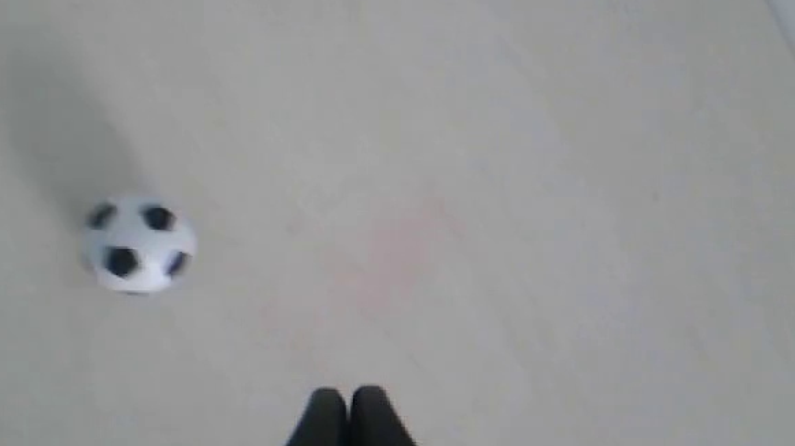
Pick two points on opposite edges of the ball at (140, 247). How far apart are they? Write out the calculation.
Real span ~ 3.2 cm
Edges: (140, 196), (140, 293)
Span in pixels = 293 - 196 = 97 px
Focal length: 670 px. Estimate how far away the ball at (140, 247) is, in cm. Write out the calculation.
Distance = focal length * real span / span in pixels = 670 * 3.2 / 97 = 22.1 cm
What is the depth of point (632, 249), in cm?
32.8
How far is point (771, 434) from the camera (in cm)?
34.9
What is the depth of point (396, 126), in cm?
28.9
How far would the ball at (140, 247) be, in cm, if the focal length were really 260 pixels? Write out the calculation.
Distance = focal length * real span / span in pixels = 260 * 3.2 / 97 = 8.6 cm
